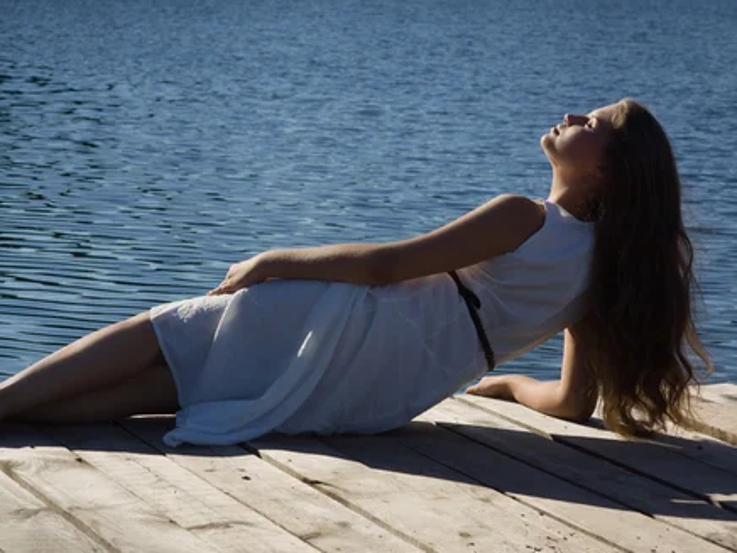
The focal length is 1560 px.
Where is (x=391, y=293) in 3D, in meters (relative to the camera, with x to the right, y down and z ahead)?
(0.06, 0.04, 4.14)

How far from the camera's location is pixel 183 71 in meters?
24.1

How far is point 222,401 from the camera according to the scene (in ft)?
13.3

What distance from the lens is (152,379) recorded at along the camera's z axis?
4081 mm

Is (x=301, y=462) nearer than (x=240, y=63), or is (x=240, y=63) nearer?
(x=301, y=462)

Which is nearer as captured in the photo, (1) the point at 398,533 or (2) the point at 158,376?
(1) the point at 398,533

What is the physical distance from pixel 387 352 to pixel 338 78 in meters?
20.3

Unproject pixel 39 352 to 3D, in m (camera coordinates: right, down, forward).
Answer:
(-1.50, 0.35, 7.10)

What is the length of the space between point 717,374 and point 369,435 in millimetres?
3828

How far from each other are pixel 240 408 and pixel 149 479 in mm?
537

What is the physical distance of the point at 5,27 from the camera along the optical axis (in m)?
31.3

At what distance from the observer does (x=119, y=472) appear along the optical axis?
141 inches

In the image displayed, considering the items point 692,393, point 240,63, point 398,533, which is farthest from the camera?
point 240,63

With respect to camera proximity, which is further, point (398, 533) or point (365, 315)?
point (365, 315)

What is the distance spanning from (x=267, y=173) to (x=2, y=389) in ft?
32.1

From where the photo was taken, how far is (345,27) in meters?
38.4

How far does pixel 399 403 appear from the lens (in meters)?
4.18

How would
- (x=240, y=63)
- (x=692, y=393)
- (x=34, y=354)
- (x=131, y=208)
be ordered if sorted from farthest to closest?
(x=240, y=63) > (x=131, y=208) > (x=34, y=354) > (x=692, y=393)

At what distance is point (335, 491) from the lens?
354cm

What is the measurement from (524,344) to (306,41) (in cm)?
2893

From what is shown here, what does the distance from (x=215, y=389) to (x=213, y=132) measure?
12.8 metres

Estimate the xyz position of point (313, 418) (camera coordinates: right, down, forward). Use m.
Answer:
(-0.14, 0.37, 4.10)

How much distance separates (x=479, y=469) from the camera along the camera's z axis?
3.87m
